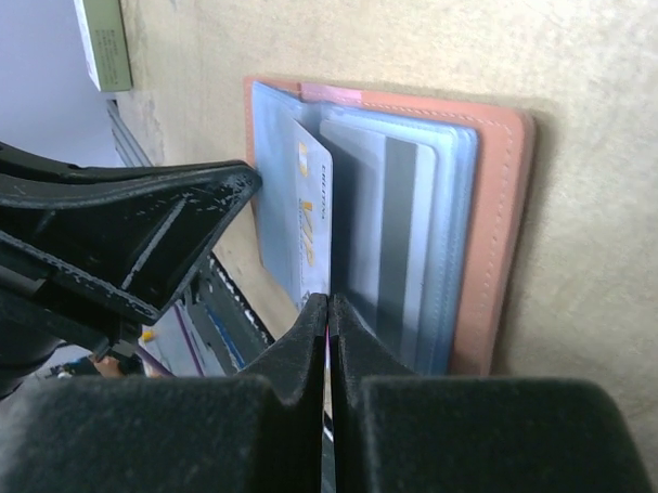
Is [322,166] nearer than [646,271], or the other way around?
[646,271]

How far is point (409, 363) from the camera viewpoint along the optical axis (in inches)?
5.26

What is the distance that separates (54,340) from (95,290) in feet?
0.127

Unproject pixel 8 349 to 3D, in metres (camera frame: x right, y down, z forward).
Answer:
(-0.137, 0.044, 0.179)

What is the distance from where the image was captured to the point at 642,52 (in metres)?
0.073

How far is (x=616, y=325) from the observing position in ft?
0.285

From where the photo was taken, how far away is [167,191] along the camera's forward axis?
183mm

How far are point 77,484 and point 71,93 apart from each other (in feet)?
2.325

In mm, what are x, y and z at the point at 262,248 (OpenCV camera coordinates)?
(-36, 1, 236)

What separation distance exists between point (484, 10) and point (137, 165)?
550mm

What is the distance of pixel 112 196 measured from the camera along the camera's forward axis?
17.0 centimetres

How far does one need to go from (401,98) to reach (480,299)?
2.36 inches

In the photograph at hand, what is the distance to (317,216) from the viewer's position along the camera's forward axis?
152 mm

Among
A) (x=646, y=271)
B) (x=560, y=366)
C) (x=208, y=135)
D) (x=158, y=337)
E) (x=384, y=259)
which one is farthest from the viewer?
(x=158, y=337)

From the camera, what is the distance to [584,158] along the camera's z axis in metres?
0.085

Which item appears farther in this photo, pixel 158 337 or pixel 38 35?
pixel 158 337

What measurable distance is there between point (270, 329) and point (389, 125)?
0.188m

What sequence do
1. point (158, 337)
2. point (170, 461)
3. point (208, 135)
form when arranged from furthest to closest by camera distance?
point (158, 337) > point (208, 135) > point (170, 461)

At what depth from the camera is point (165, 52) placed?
12.91 inches

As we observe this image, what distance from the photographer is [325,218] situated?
0.144 m

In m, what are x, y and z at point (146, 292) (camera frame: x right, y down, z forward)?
(-0.083, 0.021, 0.193)

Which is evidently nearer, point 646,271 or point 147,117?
point 646,271

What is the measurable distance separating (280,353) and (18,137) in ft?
2.235
